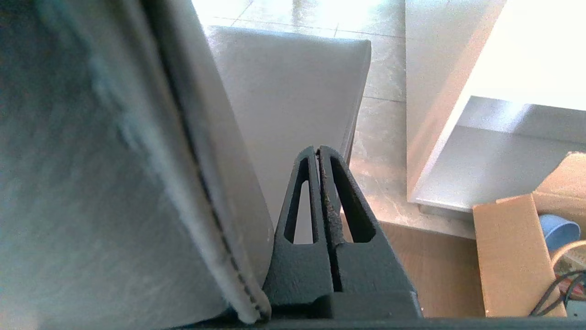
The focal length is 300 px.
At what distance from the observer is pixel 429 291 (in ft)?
2.468

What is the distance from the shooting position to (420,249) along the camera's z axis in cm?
83.3

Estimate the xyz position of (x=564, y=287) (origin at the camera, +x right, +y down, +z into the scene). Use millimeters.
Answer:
(533, 242, 574)

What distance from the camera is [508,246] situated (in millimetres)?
698

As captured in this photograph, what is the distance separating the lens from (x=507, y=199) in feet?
2.482

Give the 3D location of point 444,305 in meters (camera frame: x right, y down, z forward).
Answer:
(0.374, 0.350, 0.727)

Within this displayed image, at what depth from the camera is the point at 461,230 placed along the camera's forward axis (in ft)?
2.834

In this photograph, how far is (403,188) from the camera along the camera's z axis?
976 millimetres

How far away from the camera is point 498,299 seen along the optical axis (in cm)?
68.5

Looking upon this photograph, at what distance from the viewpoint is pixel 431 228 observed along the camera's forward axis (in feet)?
2.868

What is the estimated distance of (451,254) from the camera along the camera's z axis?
82.0cm

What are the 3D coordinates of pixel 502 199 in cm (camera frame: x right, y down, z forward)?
(54.4, 9.0, 76.3)

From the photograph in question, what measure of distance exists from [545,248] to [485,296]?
0.176 meters
